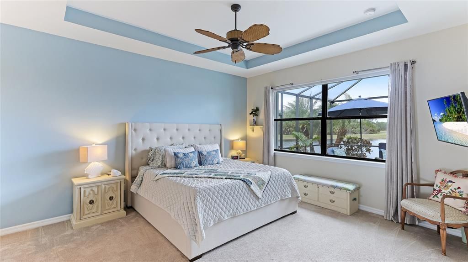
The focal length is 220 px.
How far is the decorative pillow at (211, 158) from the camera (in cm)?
380.9
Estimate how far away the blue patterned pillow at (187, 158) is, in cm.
343.8
